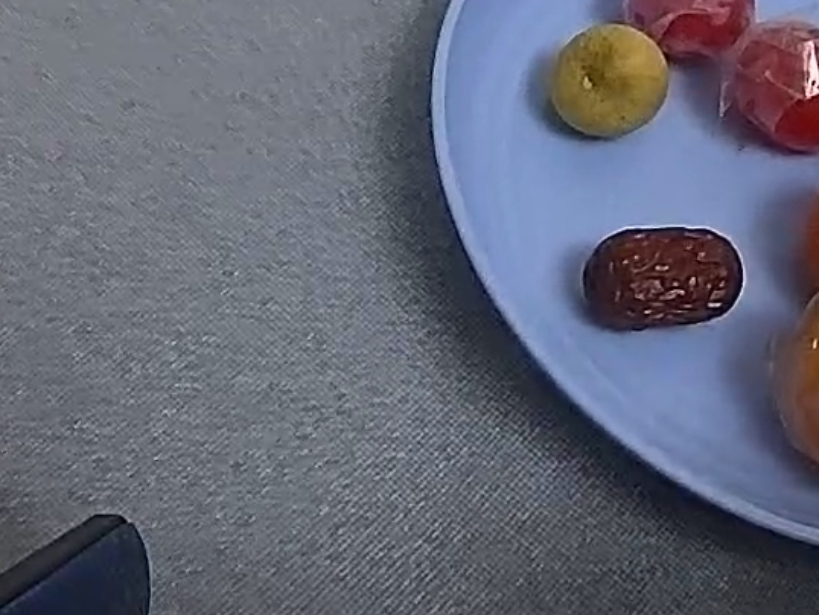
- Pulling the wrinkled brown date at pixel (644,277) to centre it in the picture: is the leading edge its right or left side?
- left
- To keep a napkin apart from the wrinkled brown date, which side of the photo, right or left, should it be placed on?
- left
